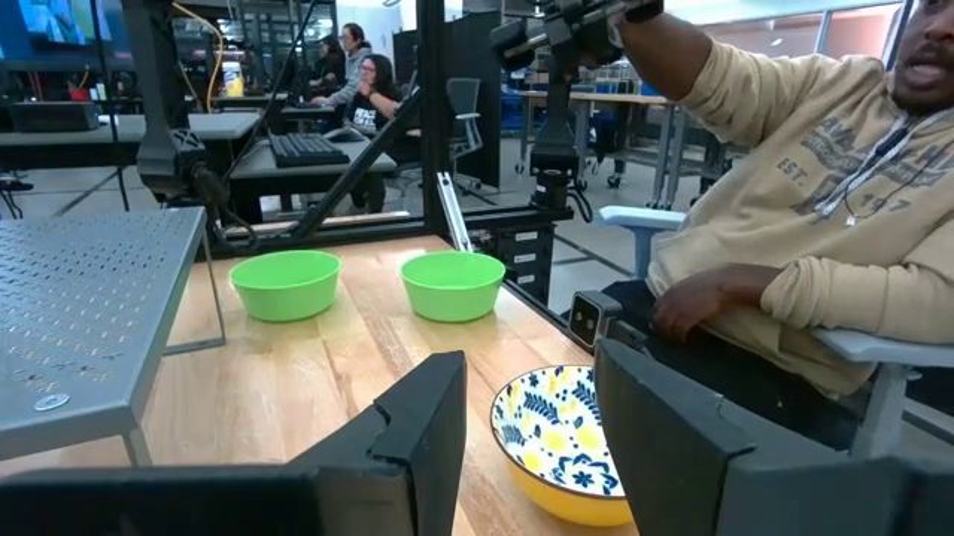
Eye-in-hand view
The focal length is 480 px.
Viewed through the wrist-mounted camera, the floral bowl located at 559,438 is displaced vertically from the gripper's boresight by 16.8 centimeters down.
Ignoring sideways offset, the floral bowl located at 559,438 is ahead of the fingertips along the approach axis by 18.0 centimeters.
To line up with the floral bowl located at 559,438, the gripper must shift right.
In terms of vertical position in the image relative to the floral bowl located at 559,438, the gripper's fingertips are further up.
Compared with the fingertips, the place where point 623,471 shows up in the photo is lower.
